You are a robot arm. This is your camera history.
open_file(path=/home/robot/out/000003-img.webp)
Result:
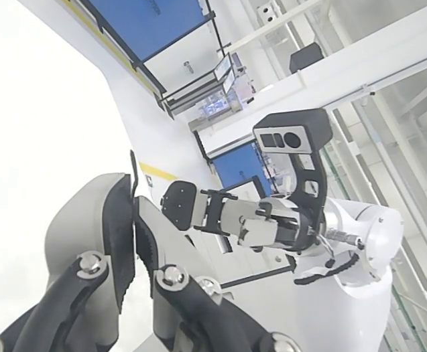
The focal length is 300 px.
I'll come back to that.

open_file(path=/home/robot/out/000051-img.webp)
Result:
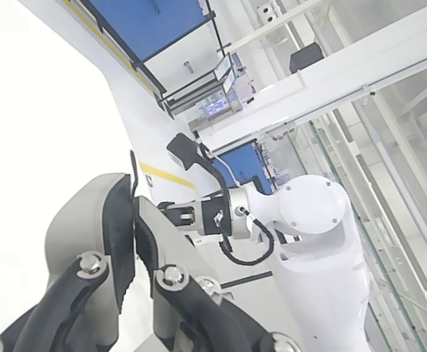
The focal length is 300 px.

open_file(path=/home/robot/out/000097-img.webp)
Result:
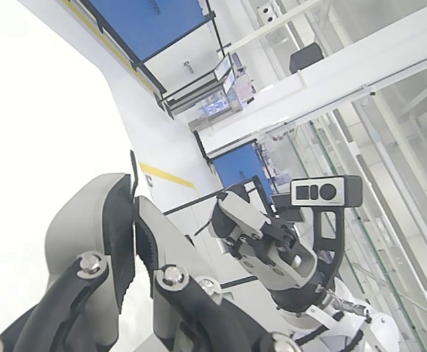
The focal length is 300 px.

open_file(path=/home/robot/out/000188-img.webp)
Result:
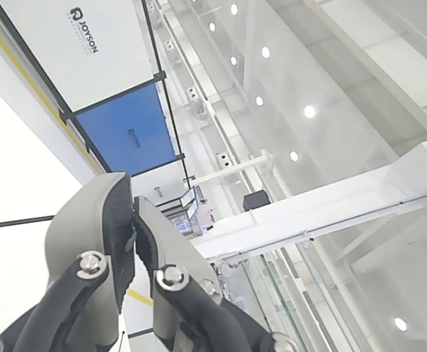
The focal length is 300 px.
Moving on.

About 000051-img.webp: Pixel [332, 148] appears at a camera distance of 4.68 meters.
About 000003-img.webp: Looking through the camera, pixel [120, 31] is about 2.39 meters away.
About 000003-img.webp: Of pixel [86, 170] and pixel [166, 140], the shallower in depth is pixel [86, 170].
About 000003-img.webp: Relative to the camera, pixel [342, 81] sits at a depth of 3.10 meters.
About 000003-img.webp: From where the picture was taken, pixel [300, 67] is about 3.49 meters away.
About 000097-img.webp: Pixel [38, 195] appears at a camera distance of 0.31 meters.
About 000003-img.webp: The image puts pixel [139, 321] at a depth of 0.43 meters.
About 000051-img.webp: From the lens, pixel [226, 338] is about 0.07 meters away.
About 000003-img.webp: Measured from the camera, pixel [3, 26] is 0.35 meters away.
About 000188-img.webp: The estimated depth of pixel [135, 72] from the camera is 2.10 meters.
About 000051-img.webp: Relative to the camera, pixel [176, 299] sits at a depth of 0.08 meters.
